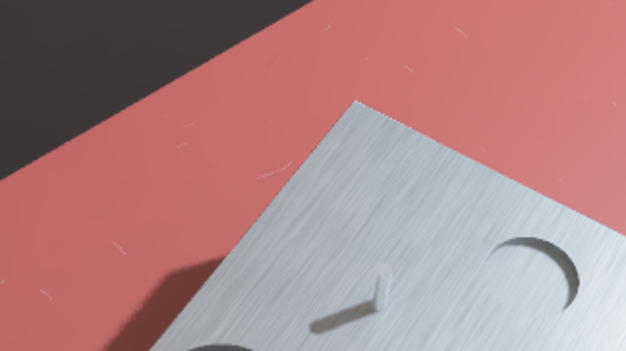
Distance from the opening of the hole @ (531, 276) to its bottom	0.3 centimetres
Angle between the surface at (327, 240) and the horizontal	0°
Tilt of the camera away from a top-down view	36°
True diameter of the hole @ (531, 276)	3.0 centimetres
